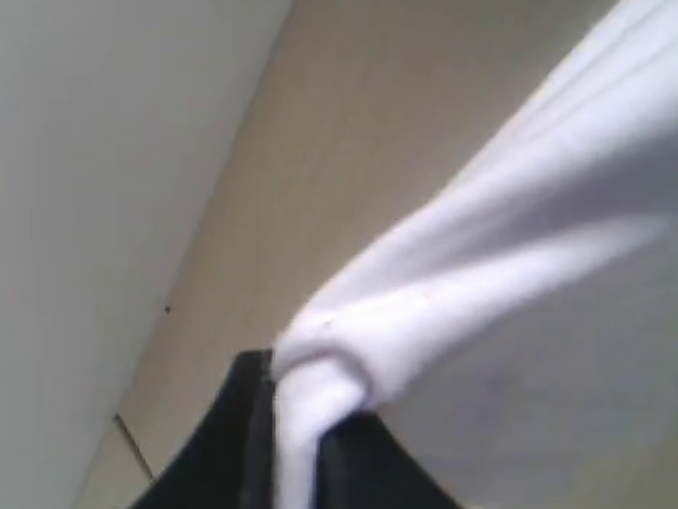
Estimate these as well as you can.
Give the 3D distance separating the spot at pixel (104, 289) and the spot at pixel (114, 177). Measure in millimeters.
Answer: approximately 101 millimeters
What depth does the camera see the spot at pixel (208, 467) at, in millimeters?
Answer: approximately 82 millimeters
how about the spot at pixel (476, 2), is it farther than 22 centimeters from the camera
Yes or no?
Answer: yes
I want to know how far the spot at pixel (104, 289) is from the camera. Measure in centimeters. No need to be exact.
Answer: approximately 58 centimeters
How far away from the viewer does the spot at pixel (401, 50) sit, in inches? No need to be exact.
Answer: approximately 19 inches
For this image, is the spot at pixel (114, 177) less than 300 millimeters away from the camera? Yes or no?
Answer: no
